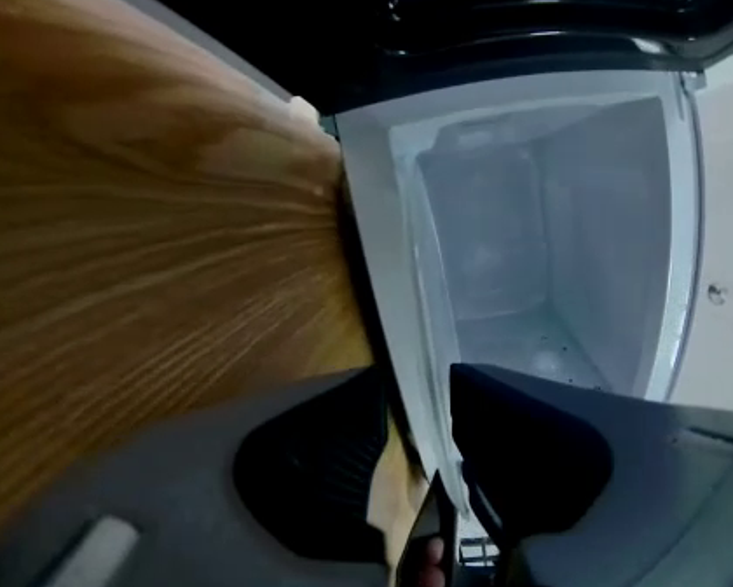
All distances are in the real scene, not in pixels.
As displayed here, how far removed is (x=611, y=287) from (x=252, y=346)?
0.275 metres

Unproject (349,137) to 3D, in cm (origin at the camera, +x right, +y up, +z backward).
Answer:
(-1.0, 7.5, -11.4)

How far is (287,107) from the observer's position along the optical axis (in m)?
0.099

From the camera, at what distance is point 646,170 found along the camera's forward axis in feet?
0.326

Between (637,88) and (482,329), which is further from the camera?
(482,329)

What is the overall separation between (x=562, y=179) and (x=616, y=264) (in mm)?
129

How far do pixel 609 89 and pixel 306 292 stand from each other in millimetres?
179

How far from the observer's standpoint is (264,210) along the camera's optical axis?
92 mm

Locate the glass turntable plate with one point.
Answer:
[543, 250]

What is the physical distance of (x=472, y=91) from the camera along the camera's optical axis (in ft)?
0.294

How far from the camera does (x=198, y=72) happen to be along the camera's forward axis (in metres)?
0.056

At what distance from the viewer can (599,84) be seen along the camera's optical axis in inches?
2.69

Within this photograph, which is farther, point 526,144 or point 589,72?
point 526,144

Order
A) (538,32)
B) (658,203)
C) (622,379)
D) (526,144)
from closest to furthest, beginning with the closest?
(538,32) → (658,203) → (622,379) → (526,144)

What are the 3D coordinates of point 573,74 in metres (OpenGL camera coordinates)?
(0.091, 0.096, -0.068)

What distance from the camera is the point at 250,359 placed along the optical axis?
8.2 centimetres

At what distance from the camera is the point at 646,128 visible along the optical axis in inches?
3.33

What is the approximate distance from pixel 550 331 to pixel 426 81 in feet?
1.099
